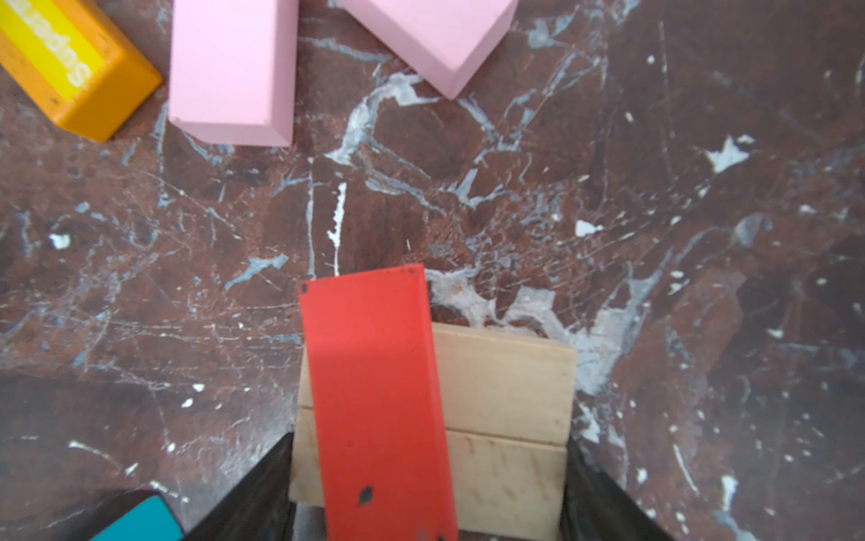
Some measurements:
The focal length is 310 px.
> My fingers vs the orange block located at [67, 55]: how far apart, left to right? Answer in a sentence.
The left/right displacement of the orange block located at [67, 55] relative to the tool tip is 9.8 centimeters to the left.
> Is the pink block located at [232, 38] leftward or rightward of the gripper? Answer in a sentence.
To reach the pink block located at [232, 38], the hand has to go left.
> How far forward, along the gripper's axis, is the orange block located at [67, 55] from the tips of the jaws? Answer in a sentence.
In the gripper's forward direction, the gap from the tips to the orange block located at [67, 55] measures 4.2 centimeters.
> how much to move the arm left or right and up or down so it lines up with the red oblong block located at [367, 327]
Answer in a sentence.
To line the gripper up with the red oblong block located at [367, 327], it should move 1.1 centimeters to the left and 4.6 centimeters up.
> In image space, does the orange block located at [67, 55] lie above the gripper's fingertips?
Yes.
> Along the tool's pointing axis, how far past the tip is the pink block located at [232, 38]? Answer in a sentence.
The gripper's remaining advance to be level with the pink block located at [232, 38] is 4.2 centimeters.
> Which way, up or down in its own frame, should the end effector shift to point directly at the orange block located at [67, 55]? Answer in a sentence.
In the gripper's own frame, the vertical direction toward the orange block located at [67, 55] is up.
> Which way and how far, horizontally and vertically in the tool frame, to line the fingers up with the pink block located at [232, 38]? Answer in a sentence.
To line the gripper up with the pink block located at [232, 38] in its own frame, it should move 5.1 centimeters to the left and 10.4 centimeters up.
